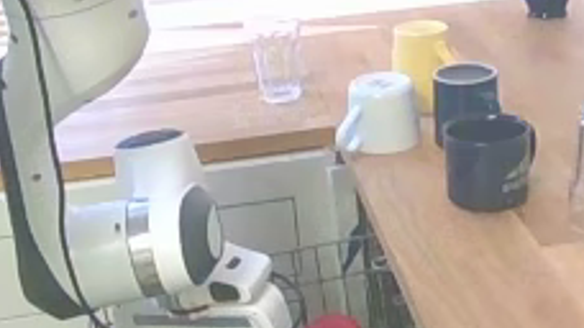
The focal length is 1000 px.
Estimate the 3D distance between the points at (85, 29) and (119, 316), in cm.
41.0
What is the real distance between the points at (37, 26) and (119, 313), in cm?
41.1
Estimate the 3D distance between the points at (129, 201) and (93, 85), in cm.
14.7
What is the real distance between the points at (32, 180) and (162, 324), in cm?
25.7
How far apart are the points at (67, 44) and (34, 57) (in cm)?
3.1
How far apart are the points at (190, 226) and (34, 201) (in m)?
0.14
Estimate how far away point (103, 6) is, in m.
0.78
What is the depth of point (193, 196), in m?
0.95
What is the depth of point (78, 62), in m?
0.79
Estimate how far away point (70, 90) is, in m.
0.81
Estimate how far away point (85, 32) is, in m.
0.78
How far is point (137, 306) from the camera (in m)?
1.07
